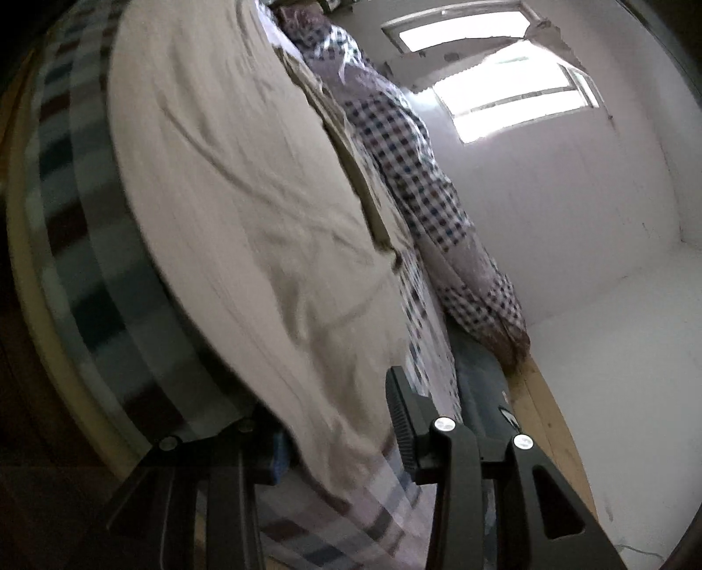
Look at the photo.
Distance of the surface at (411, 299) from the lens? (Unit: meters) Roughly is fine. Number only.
0.55
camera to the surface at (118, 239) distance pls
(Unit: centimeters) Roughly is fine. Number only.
9
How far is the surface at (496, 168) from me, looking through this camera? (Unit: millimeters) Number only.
1169
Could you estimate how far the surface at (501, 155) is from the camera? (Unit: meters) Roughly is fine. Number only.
1.13
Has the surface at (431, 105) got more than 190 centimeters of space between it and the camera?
No
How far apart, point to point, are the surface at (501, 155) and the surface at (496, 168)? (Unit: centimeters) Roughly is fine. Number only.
8
